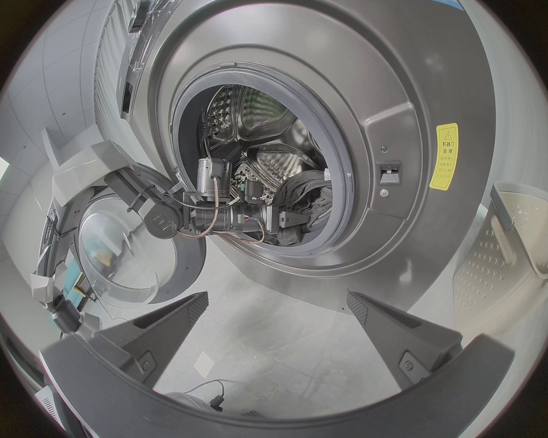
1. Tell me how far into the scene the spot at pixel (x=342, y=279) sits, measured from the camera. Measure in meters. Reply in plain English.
It's roughly 0.256 meters from the lens.
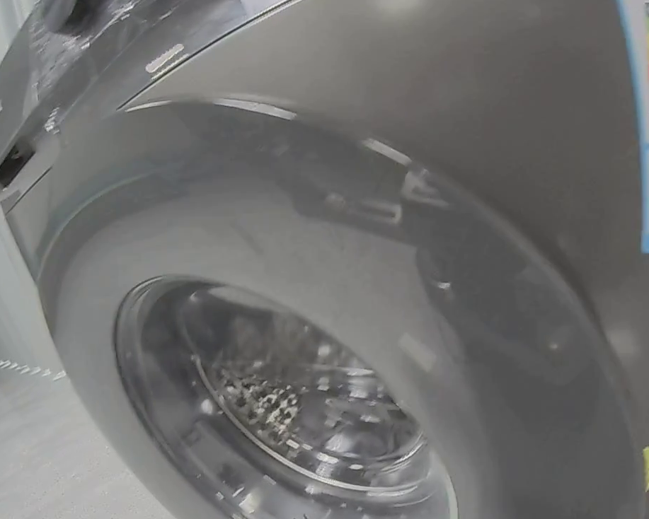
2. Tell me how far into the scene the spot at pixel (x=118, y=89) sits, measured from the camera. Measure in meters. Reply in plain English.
It's roughly 0.187 meters from the lens.
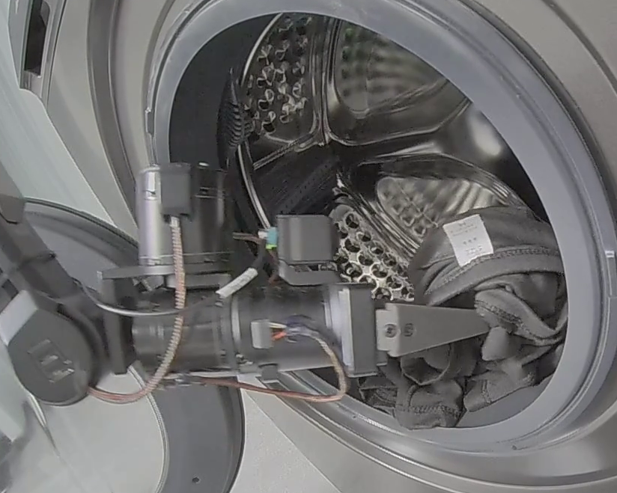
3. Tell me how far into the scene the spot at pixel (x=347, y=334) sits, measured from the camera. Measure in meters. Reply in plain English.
It's roughly 0.206 meters from the lens.
